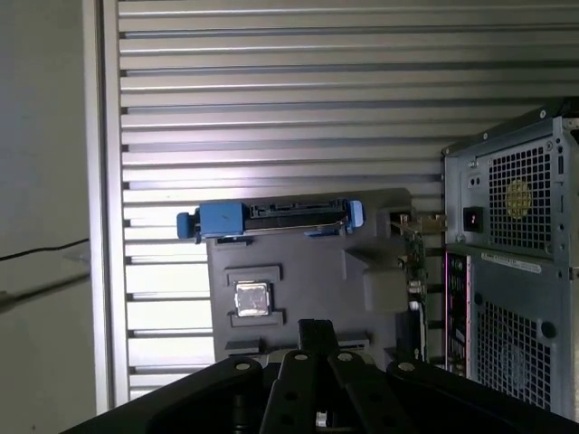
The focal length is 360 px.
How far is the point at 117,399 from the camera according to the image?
1.253ft

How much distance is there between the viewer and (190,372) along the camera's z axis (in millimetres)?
382

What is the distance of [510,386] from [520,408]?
9.20 inches

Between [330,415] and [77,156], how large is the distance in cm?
132.8

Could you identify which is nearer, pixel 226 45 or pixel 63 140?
pixel 226 45

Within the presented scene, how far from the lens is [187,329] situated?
1.246 feet

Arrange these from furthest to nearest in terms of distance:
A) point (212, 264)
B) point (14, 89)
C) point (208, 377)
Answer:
point (14, 89)
point (212, 264)
point (208, 377)

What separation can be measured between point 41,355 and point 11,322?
150mm

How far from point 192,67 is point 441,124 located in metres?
0.272

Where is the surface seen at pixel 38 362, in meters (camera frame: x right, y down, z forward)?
(-0.843, 0.474, 1.185)

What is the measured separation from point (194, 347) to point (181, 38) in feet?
1.080

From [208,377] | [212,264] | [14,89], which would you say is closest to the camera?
[208,377]

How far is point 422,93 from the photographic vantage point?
37.8cm

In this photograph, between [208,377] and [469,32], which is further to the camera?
[469,32]

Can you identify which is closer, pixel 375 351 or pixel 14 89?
pixel 375 351

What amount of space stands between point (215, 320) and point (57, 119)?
1.161 metres

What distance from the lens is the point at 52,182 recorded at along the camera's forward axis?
1.189 metres

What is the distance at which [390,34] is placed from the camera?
37.7 cm

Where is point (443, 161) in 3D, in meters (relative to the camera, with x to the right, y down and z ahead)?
(0.163, -0.063, 0.378)

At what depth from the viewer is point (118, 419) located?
80 millimetres

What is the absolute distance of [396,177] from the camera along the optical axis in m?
0.380

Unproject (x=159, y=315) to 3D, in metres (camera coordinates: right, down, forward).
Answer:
(-0.139, 0.100, 0.380)

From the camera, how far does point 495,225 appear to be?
0.309 metres
